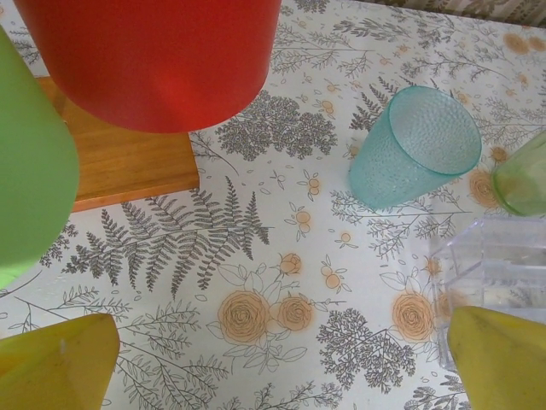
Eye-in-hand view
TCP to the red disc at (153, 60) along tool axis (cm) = 2.6
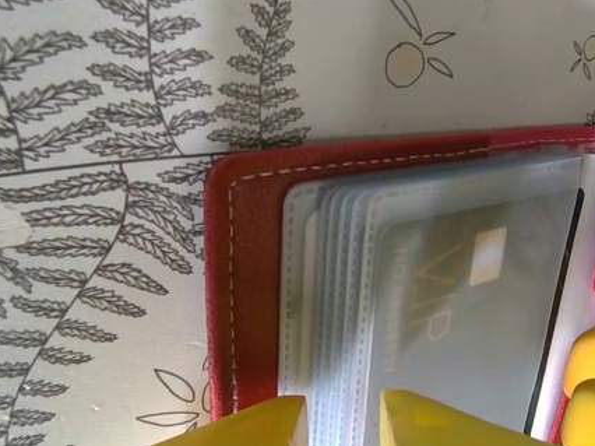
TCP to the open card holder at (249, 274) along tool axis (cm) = 0.5
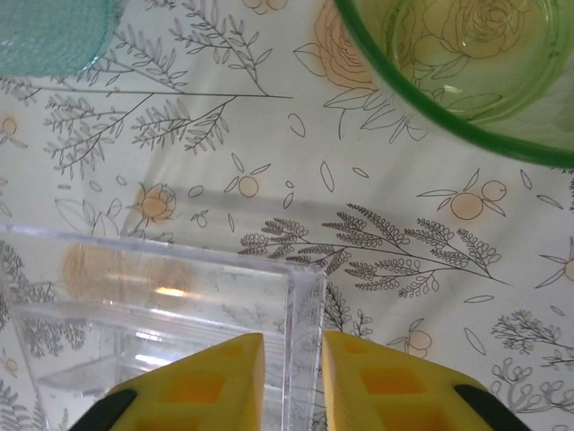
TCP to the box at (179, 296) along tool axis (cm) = 7.2
